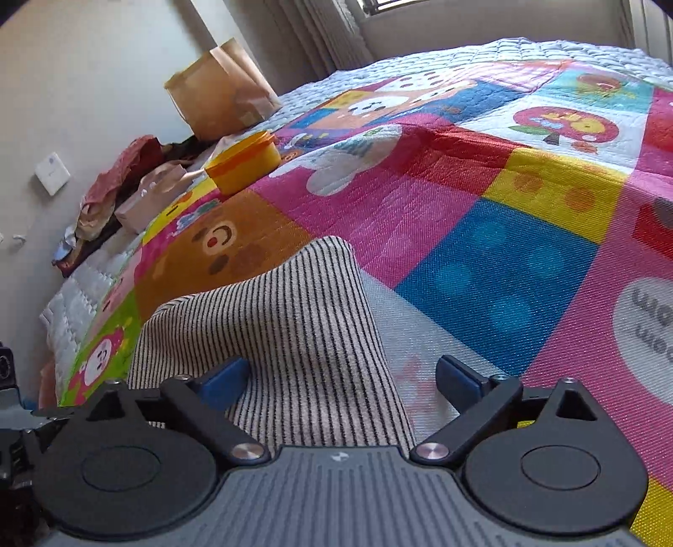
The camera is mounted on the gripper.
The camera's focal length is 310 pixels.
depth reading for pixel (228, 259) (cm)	29.5
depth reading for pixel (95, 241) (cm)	89.2
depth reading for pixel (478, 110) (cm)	31.6
